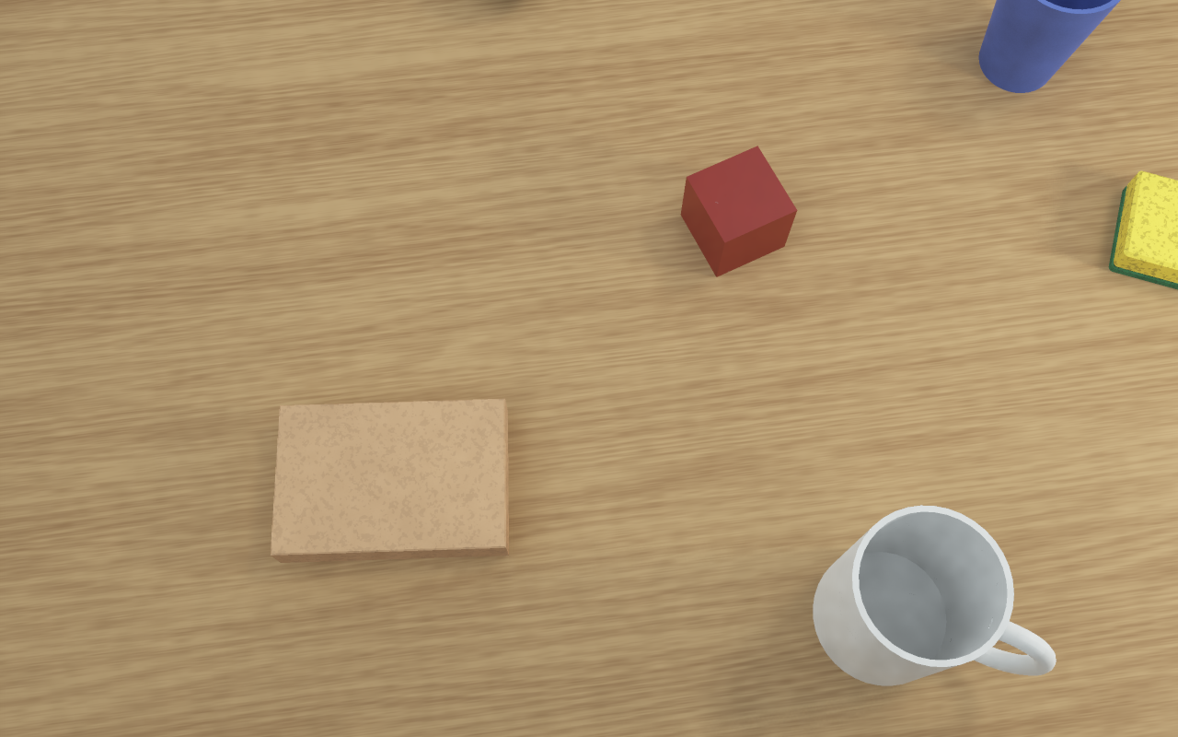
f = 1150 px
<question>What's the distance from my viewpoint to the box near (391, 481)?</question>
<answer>63 centimetres</answer>
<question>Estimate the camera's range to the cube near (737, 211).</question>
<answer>65 centimetres</answer>
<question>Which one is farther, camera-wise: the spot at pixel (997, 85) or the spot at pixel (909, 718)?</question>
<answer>the spot at pixel (997, 85)</answer>
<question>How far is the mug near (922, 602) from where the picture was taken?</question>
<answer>62 centimetres</answer>
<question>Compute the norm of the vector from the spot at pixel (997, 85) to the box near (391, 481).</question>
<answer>45 centimetres</answer>
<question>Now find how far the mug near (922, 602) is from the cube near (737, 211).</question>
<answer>24 centimetres</answer>
